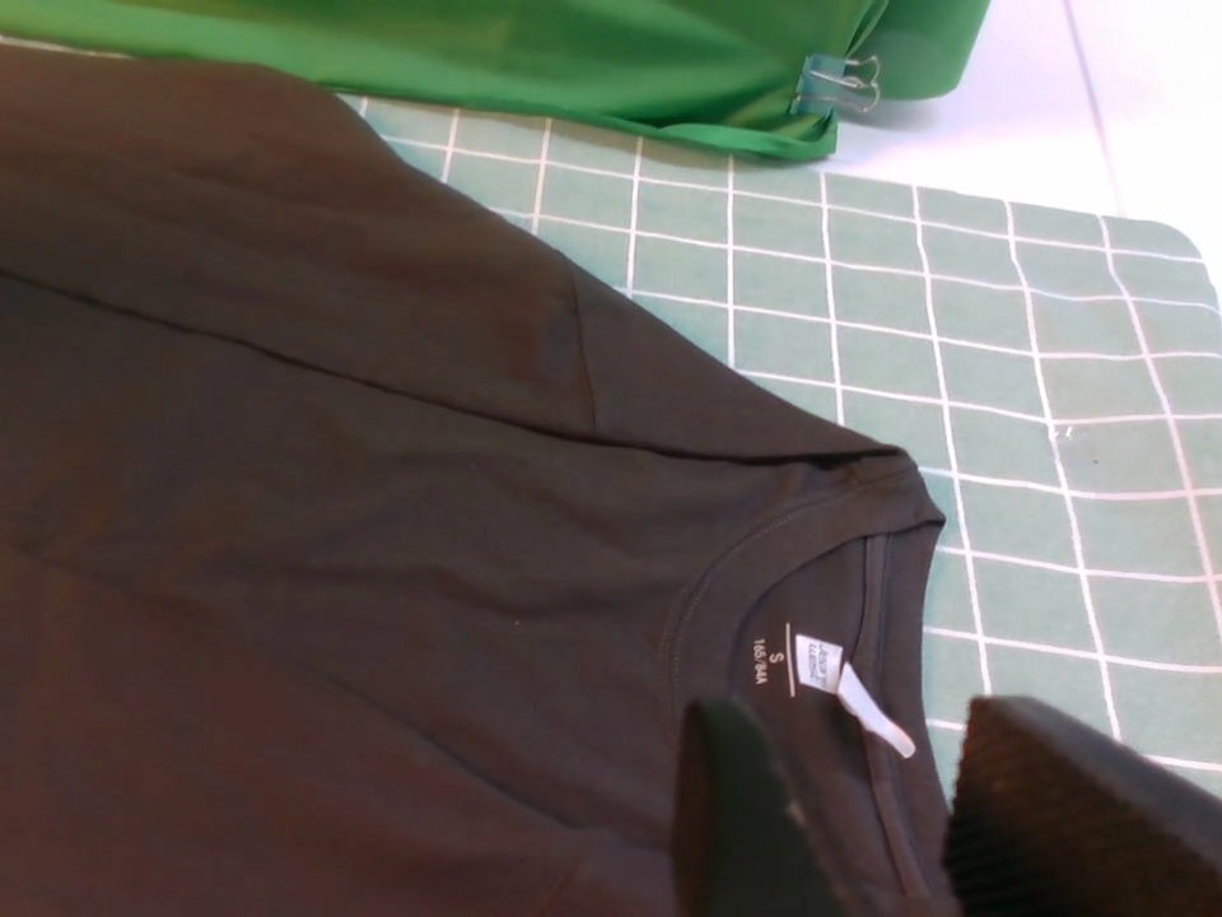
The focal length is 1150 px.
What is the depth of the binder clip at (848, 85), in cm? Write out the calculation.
Actual size ≈ 4.2 cm
Opposite edges: (797, 85), (878, 85)
Size in the image = 878 - 797 = 81 px
Depth = focal length × actual size / size in the image = 1150 × 4.2 / 81 = 59.6 cm
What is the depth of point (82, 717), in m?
0.403
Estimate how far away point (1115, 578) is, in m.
0.477
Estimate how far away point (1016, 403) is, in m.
0.528
